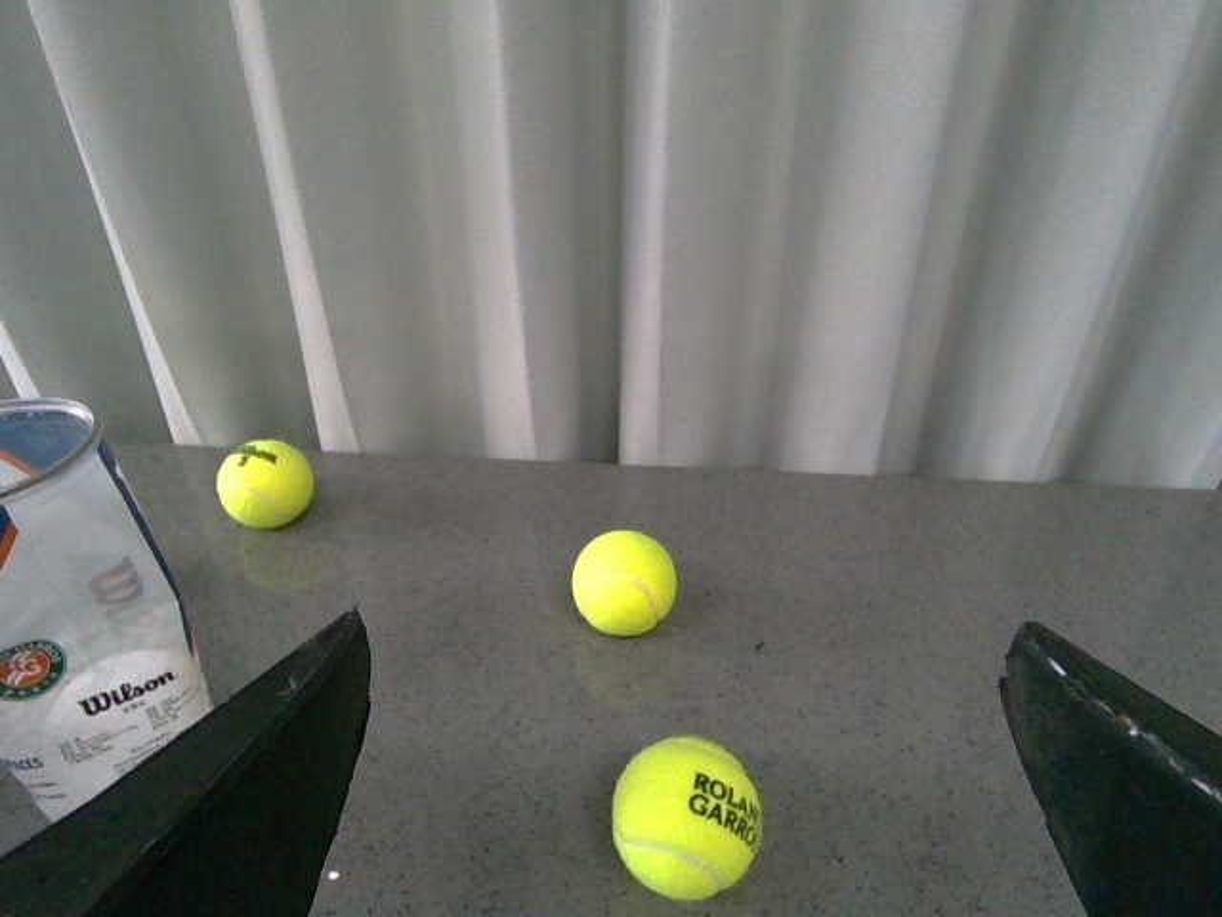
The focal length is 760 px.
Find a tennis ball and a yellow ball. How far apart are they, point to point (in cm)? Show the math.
Tennis ball: pixel (684, 807), depth ≈ 32.3 cm
Yellow ball: pixel (264, 478), depth ≈ 56.4 cm
Difference across the image ≈ 32.0 cm
Depth difference = 56.4 - 32.3 = 24.1 cm
Straight-line distance = √(difference across the image² + depth difference²) = √(32.0² + 24.1²) = 40.1 cm
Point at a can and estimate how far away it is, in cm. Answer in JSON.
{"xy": [100, 660], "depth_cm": 28.6}
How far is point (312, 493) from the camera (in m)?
0.609
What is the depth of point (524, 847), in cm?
37.0
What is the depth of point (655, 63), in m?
0.518
